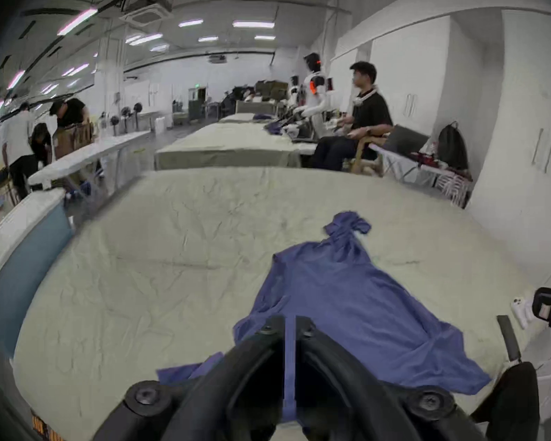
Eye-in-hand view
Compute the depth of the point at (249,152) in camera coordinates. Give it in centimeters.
The distance between the lens and the point at (249,152) is 141.1 centimeters.
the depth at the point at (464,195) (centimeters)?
The point at (464,195) has a depth from the camera of 125.2 centimeters.
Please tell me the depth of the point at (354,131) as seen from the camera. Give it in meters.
The distance from the camera to the point at (354,131) is 1.500 meters.
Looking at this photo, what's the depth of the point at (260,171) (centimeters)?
The point at (260,171) lies at roughly 98.1 centimeters from the camera.
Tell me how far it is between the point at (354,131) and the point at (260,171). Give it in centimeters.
The vector from the point at (354,131) to the point at (260,171) has a length of 104.3 centimeters.
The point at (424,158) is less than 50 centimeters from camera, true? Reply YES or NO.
NO
